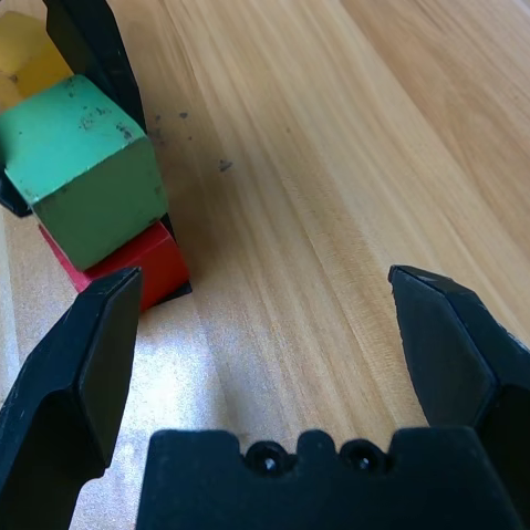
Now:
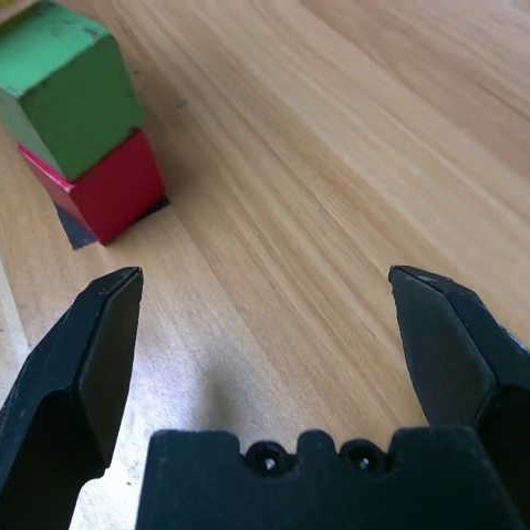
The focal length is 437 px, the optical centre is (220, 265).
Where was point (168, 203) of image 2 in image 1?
[190, 289]
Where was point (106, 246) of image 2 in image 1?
hidden
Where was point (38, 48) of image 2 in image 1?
[63, 141]
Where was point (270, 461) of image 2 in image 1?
on the gripper
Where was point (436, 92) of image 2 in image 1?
[513, 205]
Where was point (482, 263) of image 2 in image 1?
hidden
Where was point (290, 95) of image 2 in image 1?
[345, 177]
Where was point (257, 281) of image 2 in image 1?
[263, 405]
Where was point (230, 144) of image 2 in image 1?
[268, 226]
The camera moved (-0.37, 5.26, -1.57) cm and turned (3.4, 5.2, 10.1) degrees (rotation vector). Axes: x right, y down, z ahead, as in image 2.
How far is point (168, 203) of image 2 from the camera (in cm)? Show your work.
In image 1: (190, 289)
Lens distortion: small
Corrected for the turn = (190, 289) rotated by (-3.4, -5.2, -10.1) degrees = (157, 324)
Parallax in y = 324 - 203 = 121 px
Pixels from centre = 324 - 265 = 59 px
Depth = (focal length * move down - pixels from centre * move ahead) / parallax = (437 * 5.26 - 59 * (-1.57)) / 121 = (2298.62 - (-92.63)) / 121 = 2391.25 / 121 = 19.8 cm
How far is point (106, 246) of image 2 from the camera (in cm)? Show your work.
In image 1: hidden, so can't triangulate
Depth: about 19.3 cm
